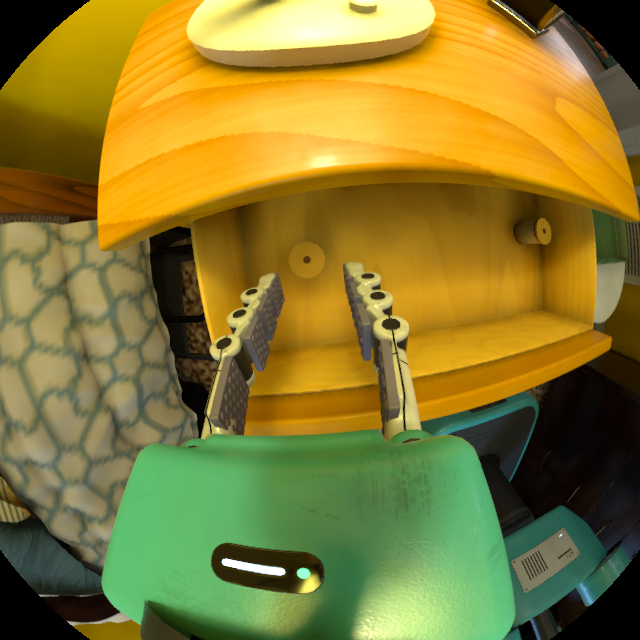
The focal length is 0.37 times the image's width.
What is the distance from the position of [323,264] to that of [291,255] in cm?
2.9

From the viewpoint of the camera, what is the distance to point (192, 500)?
0.105ft

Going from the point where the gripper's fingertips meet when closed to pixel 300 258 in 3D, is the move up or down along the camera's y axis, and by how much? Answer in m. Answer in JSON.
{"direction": "up", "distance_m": 0.038}

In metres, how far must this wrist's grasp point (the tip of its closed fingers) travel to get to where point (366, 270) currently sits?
0.115

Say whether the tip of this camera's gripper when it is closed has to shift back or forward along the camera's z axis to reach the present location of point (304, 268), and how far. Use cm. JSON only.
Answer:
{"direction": "forward", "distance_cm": 5.4}

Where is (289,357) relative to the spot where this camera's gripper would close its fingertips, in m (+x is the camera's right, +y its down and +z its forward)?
(-0.026, 0.054, 0.091)

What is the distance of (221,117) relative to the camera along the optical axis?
0.252 ft

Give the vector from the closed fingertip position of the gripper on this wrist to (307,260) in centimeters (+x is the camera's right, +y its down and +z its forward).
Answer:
(-0.6, -3.6, 5.2)

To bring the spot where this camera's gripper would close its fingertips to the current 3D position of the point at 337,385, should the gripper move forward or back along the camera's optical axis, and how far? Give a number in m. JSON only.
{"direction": "forward", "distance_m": 0.020}

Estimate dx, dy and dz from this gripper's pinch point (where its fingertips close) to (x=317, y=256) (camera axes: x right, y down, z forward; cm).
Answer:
(0.3, -3.9, 5.1)

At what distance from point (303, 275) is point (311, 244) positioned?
0.092 ft

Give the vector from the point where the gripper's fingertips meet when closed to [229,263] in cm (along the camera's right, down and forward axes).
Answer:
(-7.9, -3.7, 5.6)

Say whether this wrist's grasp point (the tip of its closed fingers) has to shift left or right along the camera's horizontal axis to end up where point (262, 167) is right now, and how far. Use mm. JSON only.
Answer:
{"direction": "left", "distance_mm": 19}

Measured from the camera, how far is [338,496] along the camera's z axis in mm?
33

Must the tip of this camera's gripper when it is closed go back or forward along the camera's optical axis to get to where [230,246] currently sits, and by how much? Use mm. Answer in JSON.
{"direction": "forward", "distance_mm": 61}

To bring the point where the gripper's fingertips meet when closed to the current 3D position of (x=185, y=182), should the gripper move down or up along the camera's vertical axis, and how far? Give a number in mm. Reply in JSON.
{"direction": "up", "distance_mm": 48}

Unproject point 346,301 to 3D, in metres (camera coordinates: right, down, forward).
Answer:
(0.028, -0.020, 0.252)

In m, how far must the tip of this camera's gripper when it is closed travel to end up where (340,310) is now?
0.109

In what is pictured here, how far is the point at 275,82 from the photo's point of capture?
0.235ft
